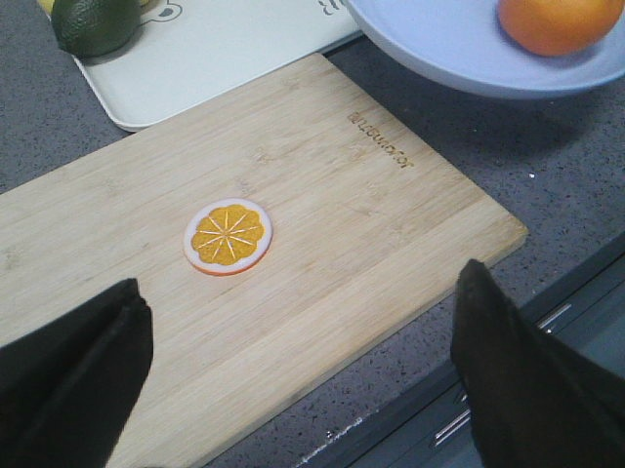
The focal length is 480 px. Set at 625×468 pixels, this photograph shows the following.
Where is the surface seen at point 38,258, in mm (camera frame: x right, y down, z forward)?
(-175, 30, 308)

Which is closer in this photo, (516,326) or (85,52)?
(516,326)

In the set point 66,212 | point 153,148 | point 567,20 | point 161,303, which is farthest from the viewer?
point 153,148

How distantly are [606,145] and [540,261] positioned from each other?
0.116 meters

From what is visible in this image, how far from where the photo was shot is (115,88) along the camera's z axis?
0.431 meters

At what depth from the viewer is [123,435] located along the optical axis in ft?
0.789

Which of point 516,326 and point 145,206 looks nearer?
point 516,326

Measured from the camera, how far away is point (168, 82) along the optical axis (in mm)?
431

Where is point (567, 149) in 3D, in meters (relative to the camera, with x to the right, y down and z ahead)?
(0.184, -0.045, 0.349)

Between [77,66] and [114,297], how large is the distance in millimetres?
439

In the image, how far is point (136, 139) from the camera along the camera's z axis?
0.369 metres

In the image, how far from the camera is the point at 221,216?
1.034 ft

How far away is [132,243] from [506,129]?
0.282 m

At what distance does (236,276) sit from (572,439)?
236 millimetres

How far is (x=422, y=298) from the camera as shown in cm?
27.7

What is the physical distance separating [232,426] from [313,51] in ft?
1.028

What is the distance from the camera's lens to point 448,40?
33.8 cm

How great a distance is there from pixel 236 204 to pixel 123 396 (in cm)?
23.2

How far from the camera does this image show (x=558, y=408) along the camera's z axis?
2.92 inches

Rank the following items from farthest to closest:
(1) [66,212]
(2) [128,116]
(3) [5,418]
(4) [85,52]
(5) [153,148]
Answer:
(4) [85,52], (2) [128,116], (5) [153,148], (1) [66,212], (3) [5,418]

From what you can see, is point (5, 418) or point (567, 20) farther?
point (567, 20)

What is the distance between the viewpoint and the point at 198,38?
470 millimetres

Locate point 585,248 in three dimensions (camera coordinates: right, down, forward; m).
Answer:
(0.170, 0.022, 0.302)
